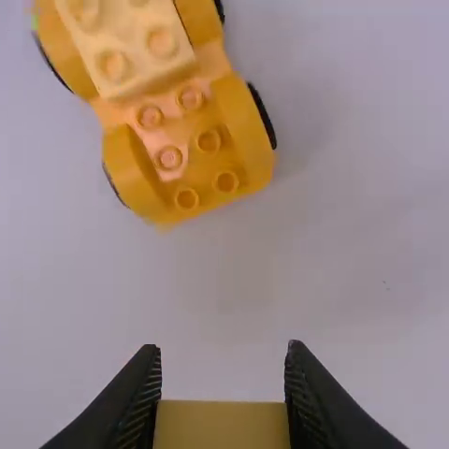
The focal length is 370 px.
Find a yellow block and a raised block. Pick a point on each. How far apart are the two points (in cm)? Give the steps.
Yellow block: pixel (221, 426), depth ≈ 8.4 cm
Raised block: pixel (126, 42), depth ≈ 10.2 cm
Offset across the image ≈ 10.1 cm
Depth offset = 10.2 - 8.4 = 1.8 cm
Distance = √(offset across the image² + depth offset²) = √(10.1² + 1.8²) = 10.3 cm
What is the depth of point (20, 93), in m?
0.144
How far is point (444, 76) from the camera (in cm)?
14.0
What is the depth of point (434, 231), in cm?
15.8
